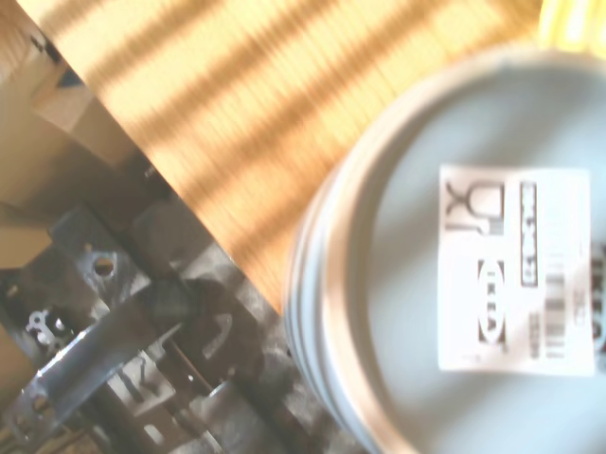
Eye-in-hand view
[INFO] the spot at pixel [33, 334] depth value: 25.3 centimeters.
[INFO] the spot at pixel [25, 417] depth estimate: 22.3 centimeters.
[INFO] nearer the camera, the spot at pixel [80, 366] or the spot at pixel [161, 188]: The spot at pixel [80, 366].
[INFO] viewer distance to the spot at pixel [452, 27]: 18.0 centimeters.
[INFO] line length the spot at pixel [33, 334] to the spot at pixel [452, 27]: 21.2 centimeters.
